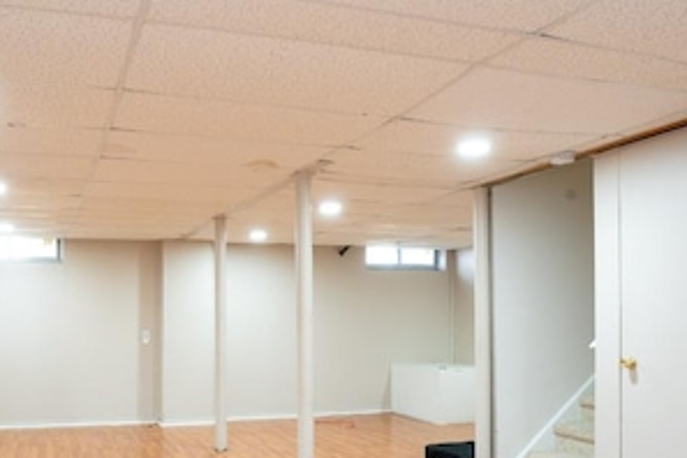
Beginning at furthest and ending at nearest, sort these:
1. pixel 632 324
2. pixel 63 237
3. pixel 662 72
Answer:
pixel 63 237 → pixel 632 324 → pixel 662 72

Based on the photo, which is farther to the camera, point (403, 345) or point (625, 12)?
point (403, 345)

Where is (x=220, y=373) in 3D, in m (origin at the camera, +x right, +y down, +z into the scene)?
(-1.34, 1.57, 6.38)

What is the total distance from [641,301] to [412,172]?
1692mm

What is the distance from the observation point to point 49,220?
6.17 metres

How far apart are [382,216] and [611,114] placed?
3.23 metres

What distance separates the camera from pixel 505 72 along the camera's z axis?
292 cm

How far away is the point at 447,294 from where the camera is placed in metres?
9.78

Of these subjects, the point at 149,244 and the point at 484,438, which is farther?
the point at 149,244

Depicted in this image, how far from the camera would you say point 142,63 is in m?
2.56

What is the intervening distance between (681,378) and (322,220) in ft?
12.7

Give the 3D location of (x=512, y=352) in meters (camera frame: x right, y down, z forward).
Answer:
(1.34, 1.05, 5.22)

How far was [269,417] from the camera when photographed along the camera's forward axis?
27.0 feet

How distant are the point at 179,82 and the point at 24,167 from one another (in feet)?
6.34

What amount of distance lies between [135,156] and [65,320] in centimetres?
453

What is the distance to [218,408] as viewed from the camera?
6.31m

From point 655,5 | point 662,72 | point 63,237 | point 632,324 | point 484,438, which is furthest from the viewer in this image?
point 63,237

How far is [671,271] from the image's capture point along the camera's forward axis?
391 centimetres

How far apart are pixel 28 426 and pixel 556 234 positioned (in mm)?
6386

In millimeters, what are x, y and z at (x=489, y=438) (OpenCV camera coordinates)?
(1157, 1736, 5070)

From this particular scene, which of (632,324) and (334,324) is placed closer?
(632,324)

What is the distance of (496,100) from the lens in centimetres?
326

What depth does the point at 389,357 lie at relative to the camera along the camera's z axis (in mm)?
9194
